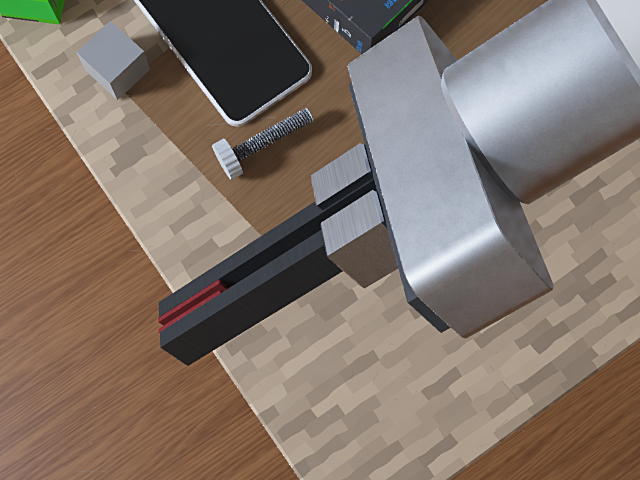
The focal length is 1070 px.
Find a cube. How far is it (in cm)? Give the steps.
Position in the image: (114, 60)
Endpoints: (92, 38), (135, 81)
Size in pixels = sqrt((135 - 92)**2 + (81 - 38)**2) = 61 px
True size ~ 4.5 cm
Depth = focal length * true size / size in pixels = 1070 * 4.5 / 61 = 78.9 cm
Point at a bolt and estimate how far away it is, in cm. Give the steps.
Position in the image: (257, 142)
Endpoints: (220, 162), (311, 117)
Size in pixels = sqrt((311 - 220)**2 + (162 - 117)**2) = 102 px
True size ~ 7.6 cm
Depth = focal length * true size / size in pixels = 1070 * 7.6 / 102 = 79.7 cm
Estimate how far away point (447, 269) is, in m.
0.36
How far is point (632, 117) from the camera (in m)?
0.38
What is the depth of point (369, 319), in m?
0.77
